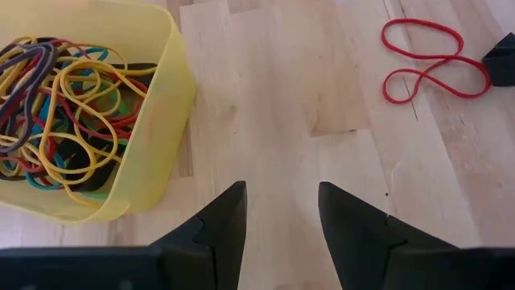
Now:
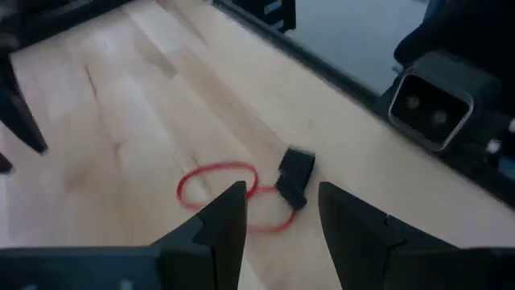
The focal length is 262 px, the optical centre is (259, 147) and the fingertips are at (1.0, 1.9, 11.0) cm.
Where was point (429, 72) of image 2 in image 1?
out of view
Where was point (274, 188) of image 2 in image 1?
[476, 64]
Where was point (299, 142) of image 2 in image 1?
out of view
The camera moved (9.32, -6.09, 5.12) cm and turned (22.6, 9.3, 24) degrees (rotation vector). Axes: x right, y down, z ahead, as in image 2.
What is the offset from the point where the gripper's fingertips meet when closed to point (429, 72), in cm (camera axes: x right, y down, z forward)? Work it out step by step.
Match in image 1: out of view, so can't triangulate
Estimated depth ≈ 14.8 cm
Right of the camera = (x - centre x) × depth / focal length = (429 - 259) × 14.8 / 262 = 9.6 cm
Down from the camera = (y - centre y) × depth / focal length = (72 - 147) × 14.8 / 262 = -4.2 cm
Offset = (right, down, depth) - fingertips = (9.6, -4.2, 14.8) - (1.0, 1.9, 11.0) = (8.6, -6.1, 3.8) cm
Would the fingertips close on that exact spot? no
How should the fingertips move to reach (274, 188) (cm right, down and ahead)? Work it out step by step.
Match in image 1: (476, 64)
Lens distortion: small
Corrected for the turn = (476, 64) rotated by (-22.6, -9.3, -24) degrees = (376, 112)
Shift in x = 376 - 274 = 102 px
Pixels from centre = 376 - 259 = 117 px
Depth = (focal length × move right - pixels from centre × move ahead) / shift = (262 × 9.32 - 117 × 5.12) / 102 = (2441.84 - 599.04) / 102 = 1842.8 / 102 = 18.1 cm
Right of the camera = (x - centre x) × depth / focal length = (274 - 259) × 18.1 / 262 = 1.0 cm
Down from the camera = (y - centre y) × depth / focal length = (188 - 147) × 18.1 / 262 = 2.8 cm
Offset = (right, down, depth) - fingertips = (1.0, 2.8, 18.1) - (1.0, 1.9, 11.0) = (0.0, 0.9, 7.1) cm
Would the fingertips close on that exact spot? no
